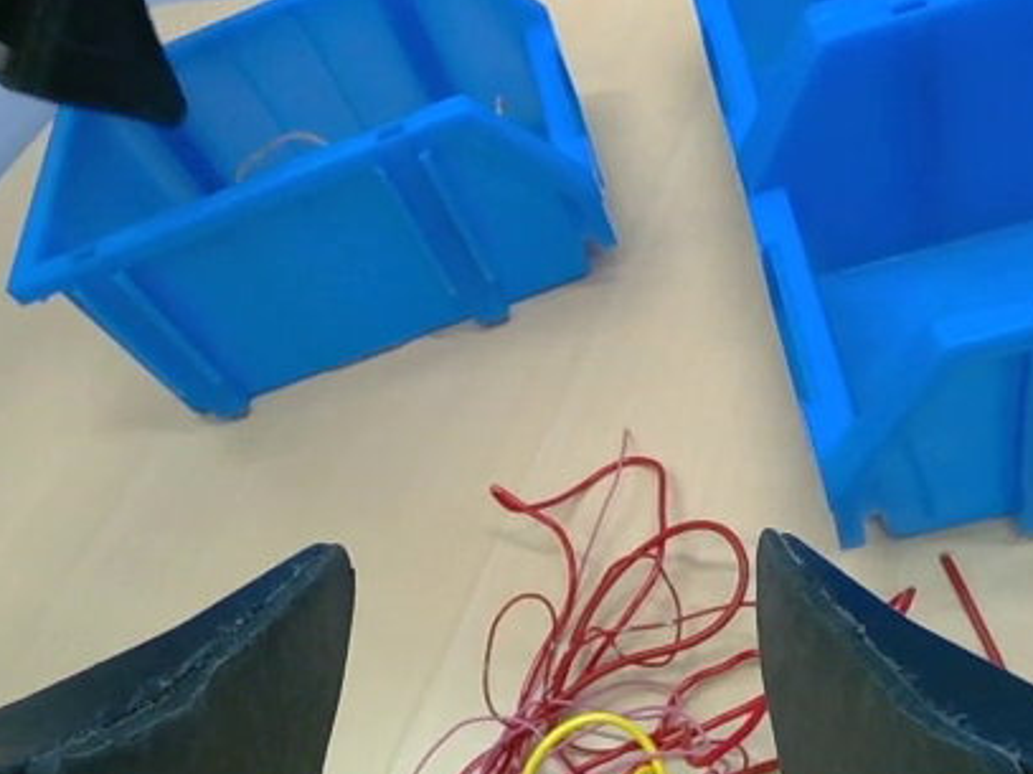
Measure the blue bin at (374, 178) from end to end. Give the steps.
True span: about 23.8 cm
Edges: (64, 295), (570, 83)
Span in pixels = sqrt((570 - 64)^2 + (295 - 83)^2) = 549 px
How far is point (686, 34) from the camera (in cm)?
55.2
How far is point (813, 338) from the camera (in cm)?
33.6
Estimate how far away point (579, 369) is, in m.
0.434
